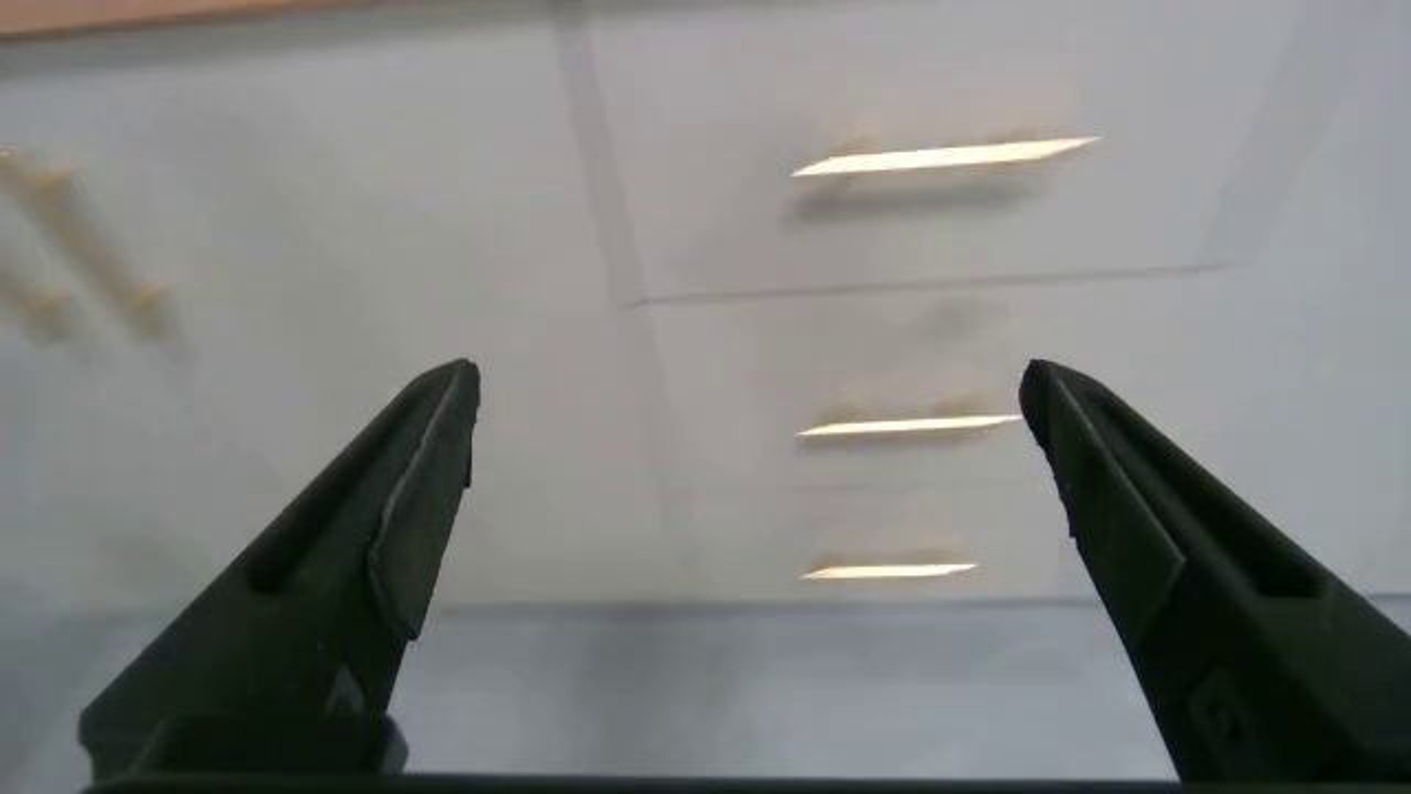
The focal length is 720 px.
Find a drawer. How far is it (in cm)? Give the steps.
Position in the image: (746, 84)
Opposite edges: (616, 151), (1299, 151)
Apparent size = 1299 - 616 = 683 px
Actual size ≈ 41.8 cm
Distance = focal length * actual size / apparent size = 720 * 41.8 / 683 = 44.1 cm
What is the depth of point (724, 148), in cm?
43.9
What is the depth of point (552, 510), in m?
0.705
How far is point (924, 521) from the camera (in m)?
0.703
